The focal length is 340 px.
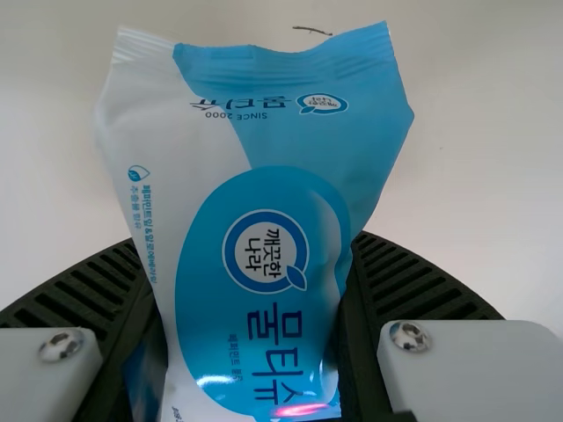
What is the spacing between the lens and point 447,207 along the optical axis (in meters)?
0.24

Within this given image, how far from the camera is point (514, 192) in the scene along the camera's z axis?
23.8 centimetres

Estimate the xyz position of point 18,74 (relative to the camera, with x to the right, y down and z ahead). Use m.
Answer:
(-0.142, -0.071, 0.183)

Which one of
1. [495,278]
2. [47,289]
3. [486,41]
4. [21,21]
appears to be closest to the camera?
[47,289]

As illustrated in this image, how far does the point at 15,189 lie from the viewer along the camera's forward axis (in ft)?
0.66

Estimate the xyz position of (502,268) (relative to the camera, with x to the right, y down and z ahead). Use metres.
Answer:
(0.168, 0.048, 0.258)

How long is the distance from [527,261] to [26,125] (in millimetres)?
348

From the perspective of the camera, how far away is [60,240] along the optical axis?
21.4cm

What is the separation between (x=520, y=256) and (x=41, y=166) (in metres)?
0.33

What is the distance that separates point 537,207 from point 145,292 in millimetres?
271

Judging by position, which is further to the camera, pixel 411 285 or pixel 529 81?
pixel 529 81

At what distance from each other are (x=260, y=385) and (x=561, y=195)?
0.26 meters

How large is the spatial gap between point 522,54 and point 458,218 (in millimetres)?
110

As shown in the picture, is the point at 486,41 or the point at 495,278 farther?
the point at 495,278

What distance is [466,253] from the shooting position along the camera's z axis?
9.84 inches

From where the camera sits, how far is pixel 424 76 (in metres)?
0.21

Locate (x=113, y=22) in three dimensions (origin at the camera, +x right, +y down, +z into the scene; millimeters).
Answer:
(-89, -98, 181)

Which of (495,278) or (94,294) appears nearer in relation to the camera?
(94,294)

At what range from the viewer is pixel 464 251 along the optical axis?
24.9cm

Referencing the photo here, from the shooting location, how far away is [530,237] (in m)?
0.25

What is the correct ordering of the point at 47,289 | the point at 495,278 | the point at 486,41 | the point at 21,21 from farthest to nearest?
the point at 495,278 → the point at 486,41 → the point at 21,21 → the point at 47,289

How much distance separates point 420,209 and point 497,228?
2.50 inches

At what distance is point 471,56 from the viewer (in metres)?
0.21
